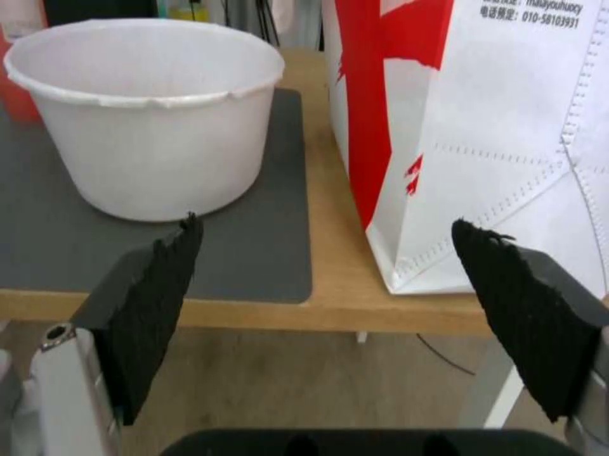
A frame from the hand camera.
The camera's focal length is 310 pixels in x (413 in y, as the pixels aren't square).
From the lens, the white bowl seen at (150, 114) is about 22 centimetres away.
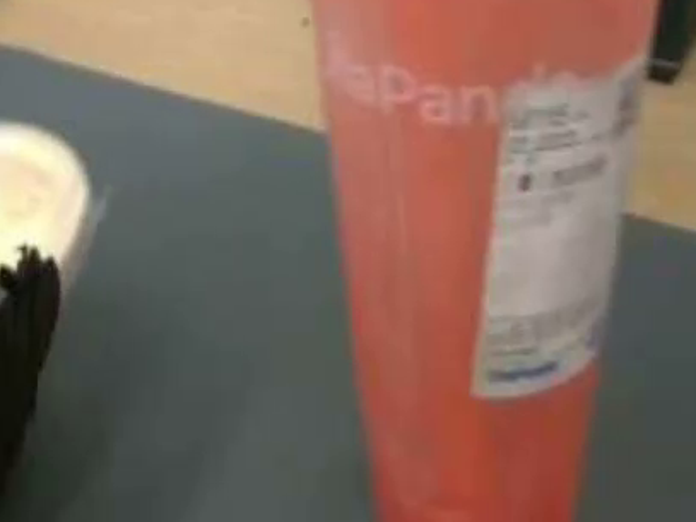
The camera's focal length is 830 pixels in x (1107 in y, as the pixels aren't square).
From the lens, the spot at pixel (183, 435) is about 30 centimetres away.
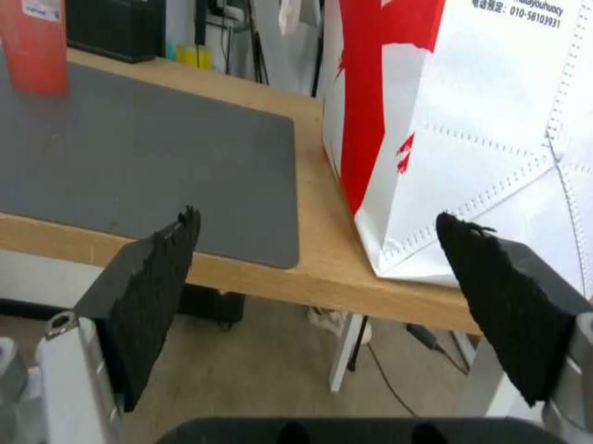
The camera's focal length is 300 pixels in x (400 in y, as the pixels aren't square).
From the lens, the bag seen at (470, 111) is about 20 centimetres away.
